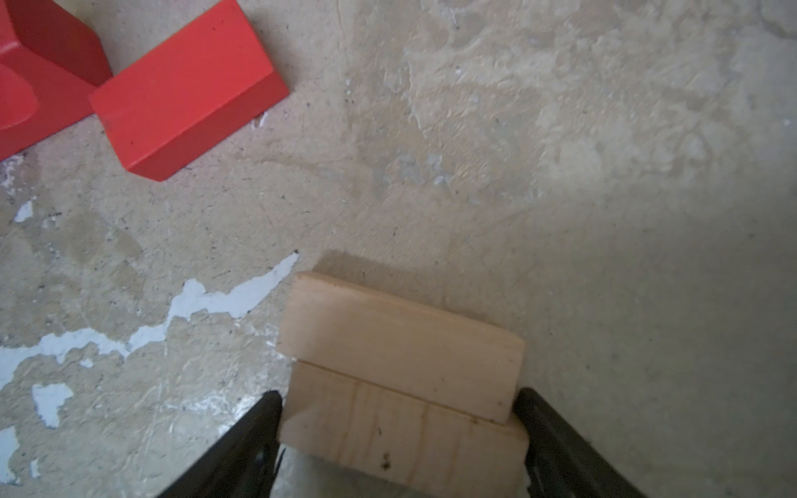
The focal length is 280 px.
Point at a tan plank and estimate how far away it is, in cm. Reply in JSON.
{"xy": [416, 443], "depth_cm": 8.2}
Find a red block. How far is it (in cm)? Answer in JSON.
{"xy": [206, 80], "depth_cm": 9.5}
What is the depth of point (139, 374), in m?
0.106
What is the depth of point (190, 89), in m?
0.095
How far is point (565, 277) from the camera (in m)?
0.100
